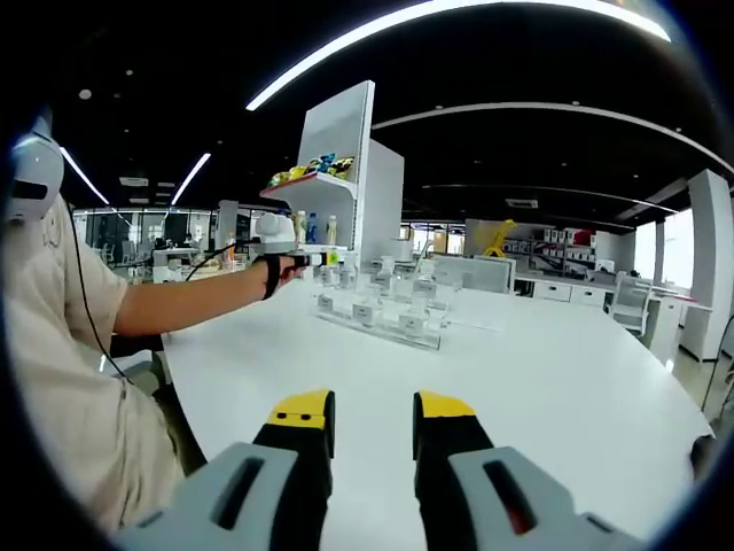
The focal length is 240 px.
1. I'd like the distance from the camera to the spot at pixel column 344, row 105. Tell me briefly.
Approximately 137.5 cm.
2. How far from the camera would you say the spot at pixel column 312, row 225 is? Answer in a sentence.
It's 150.2 cm away.
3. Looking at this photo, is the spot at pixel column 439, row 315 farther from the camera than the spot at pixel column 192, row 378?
Yes.
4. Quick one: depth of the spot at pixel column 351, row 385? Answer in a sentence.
The camera is 28.8 cm from the spot at pixel column 351, row 385.
